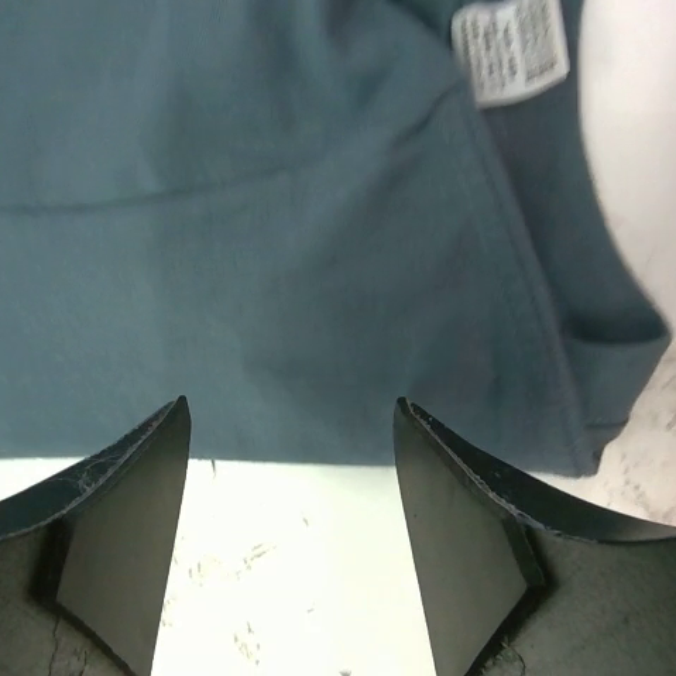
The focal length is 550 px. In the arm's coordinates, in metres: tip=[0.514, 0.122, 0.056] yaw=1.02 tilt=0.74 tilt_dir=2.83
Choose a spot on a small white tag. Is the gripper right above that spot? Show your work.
Small white tag: pixel (507, 43)
Going straight down, the gripper lands at: (314, 385)
Gap right in the image ≈ 0.056 m
Gap up in the image ≈ 0.101 m
Image right, in the arm's axes = (cos(yaw), sin(yaw)) = (cos(1.02), sin(1.02)) = (0.523, 0.852)
Image up, in the arm's axes = (-sin(yaw), cos(yaw)) = (-0.852, 0.523)
Move = gap right × image right + gap up × image up = 0.056 × (0.523, 0.852) + 0.101 × (-0.852, 0.523) = (-0.057, 0.101) m
Target = tip + move = (0.514, 0.122) + (-0.057, 0.101) = (0.457, 0.223) m
Length of the move = √((-0.057)² + 0.101²) = 0.116 m
Lined up (within 0.02 m)? 0.116 ≥ 0.02, so no
